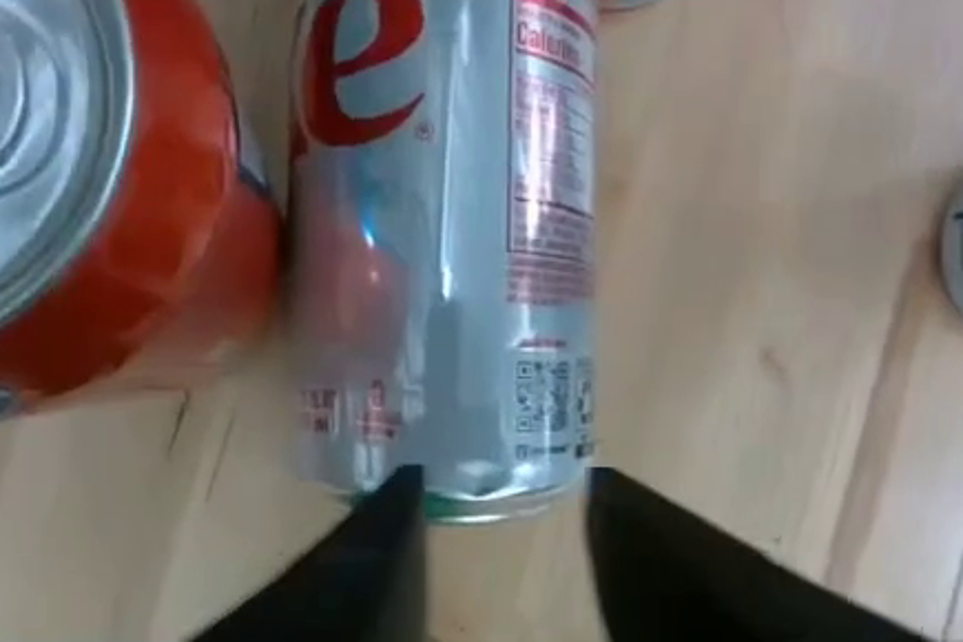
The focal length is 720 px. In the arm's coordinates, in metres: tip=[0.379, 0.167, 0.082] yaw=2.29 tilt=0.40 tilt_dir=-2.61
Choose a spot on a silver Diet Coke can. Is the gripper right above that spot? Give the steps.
Silver Diet Coke can: at (461, 253)
Where the gripper would land: (507, 490)
Gap right in the image ~ -0.008 m
Gap up in the image ~ 0.042 m
Image right, in the arm's axes = (cos(yaw), sin(yaw)) = (cos(2.29), sin(2.29)) = (-0.659, 0.752)
Image up, in the arm's axes = (-sin(yaw), cos(yaw)) = (-0.752, -0.659)
Move = gap right * image right + gap up * image up = -0.008 * (-0.659, 0.752) + 0.042 * (-0.752, -0.659) = (-0.026, -0.034) m
Goal = tip + move = (0.379, 0.167) + (-0.026, -0.034) = (0.353, 0.133) m
Length of the move = sqrt((-0.026)**2 + (-0.034)**2) = 0.043 m
Lined up (within 0.02 m)? 0.043 >= 0.02, so no
